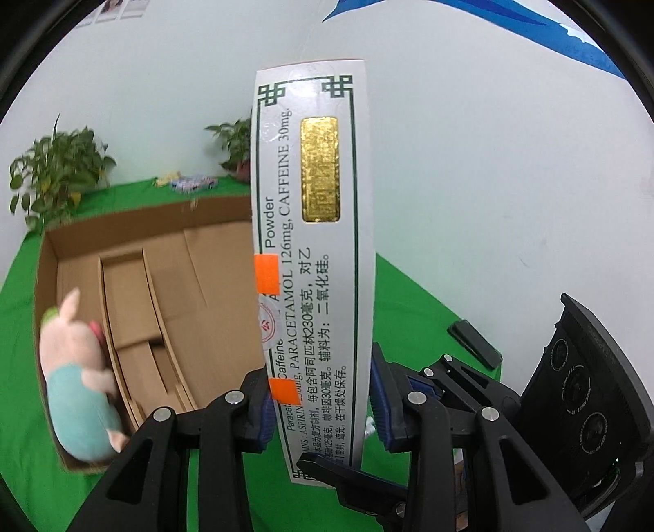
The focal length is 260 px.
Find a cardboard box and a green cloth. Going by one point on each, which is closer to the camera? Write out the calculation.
Cardboard box: pixel (312, 178), depth ≈ 7.1 cm
Green cloth: pixel (412, 322), depth ≈ 63.4 cm
Comparison: 7.1 < 63.4
Closer: cardboard box
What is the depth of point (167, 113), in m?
0.756
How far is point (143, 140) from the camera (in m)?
0.765
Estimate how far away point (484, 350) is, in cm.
60.7
